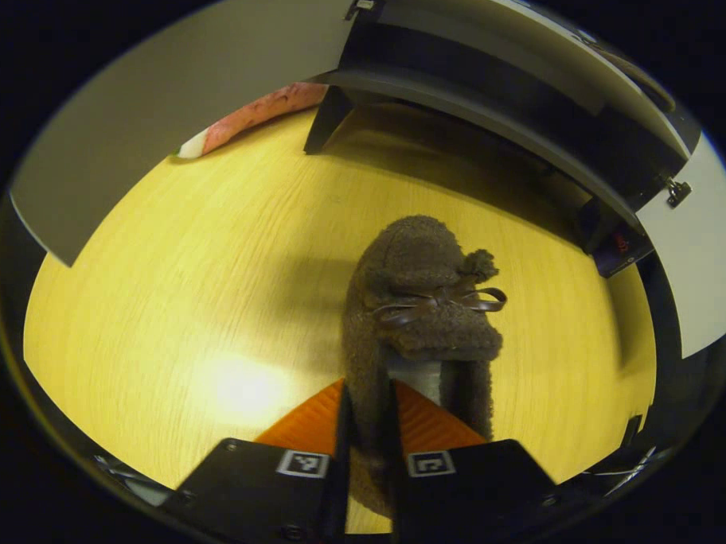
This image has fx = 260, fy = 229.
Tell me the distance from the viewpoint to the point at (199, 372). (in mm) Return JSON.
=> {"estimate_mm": 139}
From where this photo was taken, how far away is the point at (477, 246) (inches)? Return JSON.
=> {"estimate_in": 10.0}
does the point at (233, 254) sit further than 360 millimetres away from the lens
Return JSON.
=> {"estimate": false}
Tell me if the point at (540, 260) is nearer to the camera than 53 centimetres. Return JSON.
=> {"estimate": true}
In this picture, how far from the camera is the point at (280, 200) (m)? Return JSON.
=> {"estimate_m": 0.235}
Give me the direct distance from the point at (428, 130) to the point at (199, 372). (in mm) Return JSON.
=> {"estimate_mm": 515}
